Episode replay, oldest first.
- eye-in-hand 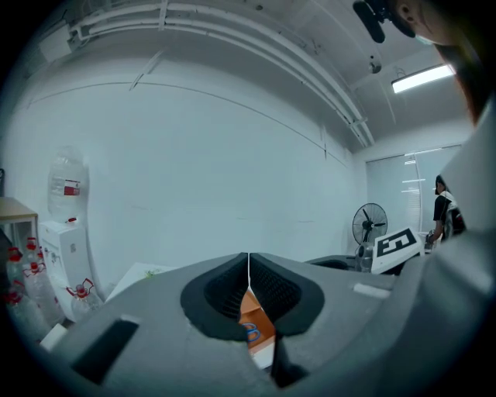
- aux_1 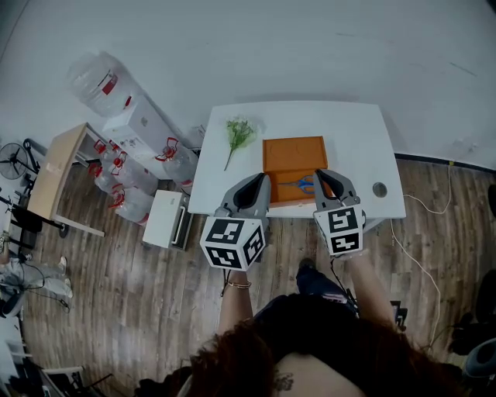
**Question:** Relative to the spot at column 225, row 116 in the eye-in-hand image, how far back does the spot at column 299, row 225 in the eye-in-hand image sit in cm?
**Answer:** The spot at column 299, row 225 in the eye-in-hand image is 33 cm farther back.

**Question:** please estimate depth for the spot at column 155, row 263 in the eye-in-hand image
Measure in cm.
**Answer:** I'd say 65 cm.

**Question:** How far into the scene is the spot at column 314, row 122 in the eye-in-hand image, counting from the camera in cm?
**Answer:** Approximately 158 cm.

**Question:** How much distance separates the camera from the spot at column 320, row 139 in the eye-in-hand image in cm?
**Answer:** The camera is 162 cm from the spot at column 320, row 139 in the eye-in-hand image.

